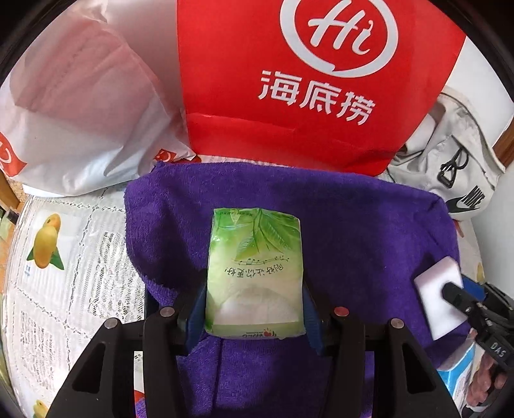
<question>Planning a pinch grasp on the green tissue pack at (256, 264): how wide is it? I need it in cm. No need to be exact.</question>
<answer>Approximately 5 cm.</answer>
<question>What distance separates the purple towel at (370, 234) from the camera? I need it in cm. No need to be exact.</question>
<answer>It's roughly 18 cm from the lens.</answer>
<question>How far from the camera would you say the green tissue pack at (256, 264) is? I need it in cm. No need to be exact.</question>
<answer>Around 10 cm.</answer>
